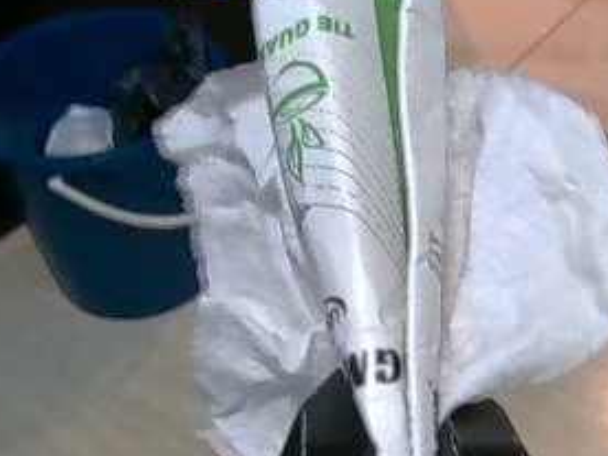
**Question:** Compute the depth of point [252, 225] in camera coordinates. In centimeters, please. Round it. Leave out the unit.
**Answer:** 13

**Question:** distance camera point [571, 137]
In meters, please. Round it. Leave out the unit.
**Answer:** 0.12

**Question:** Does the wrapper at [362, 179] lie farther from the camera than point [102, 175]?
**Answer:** No

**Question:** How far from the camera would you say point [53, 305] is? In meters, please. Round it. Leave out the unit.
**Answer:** 1.14

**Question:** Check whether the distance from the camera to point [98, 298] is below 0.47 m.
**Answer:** No

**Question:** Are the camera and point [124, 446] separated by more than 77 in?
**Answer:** No

